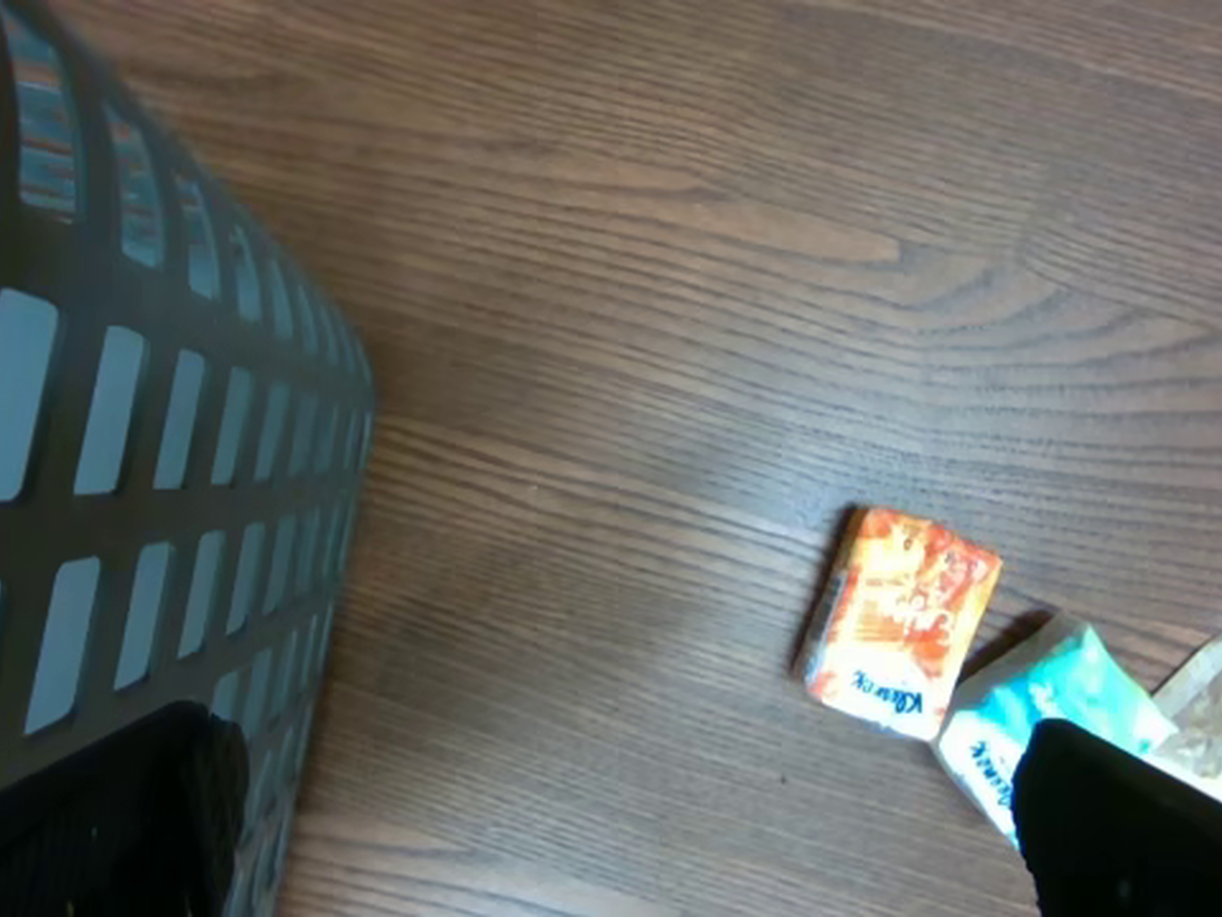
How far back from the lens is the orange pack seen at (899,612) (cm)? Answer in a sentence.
The distance between the lens and the orange pack seen at (899,612) is 30.6 cm.
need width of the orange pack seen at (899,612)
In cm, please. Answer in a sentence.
The width of the orange pack seen at (899,612) is 5.4 cm.
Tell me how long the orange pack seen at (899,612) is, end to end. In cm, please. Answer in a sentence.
The longest visible dimension of the orange pack seen at (899,612) is 7.6 cm.
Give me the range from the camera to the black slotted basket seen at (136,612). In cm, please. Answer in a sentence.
The camera sees the black slotted basket seen at (136,612) at a depth of 14.6 cm.
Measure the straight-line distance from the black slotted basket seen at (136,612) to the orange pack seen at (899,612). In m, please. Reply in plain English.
Straight-line distance, the black slotted basket seen at (136,612) to the orange pack seen at (899,612): 0.249 m.
